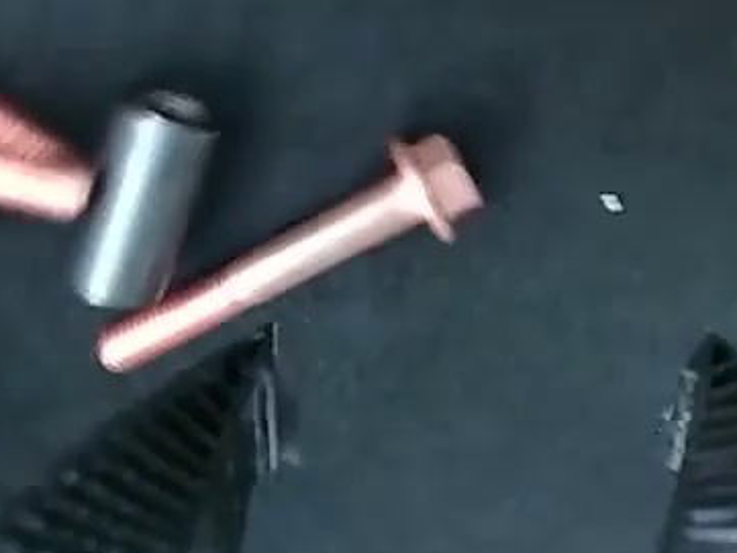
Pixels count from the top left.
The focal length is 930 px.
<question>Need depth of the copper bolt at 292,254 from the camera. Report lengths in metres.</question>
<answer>roughly 0.177 m</answer>
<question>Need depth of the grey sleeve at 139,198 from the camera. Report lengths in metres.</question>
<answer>roughly 0.161 m</answer>
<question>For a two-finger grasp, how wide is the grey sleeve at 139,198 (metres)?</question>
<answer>roughly 0.016 m</answer>
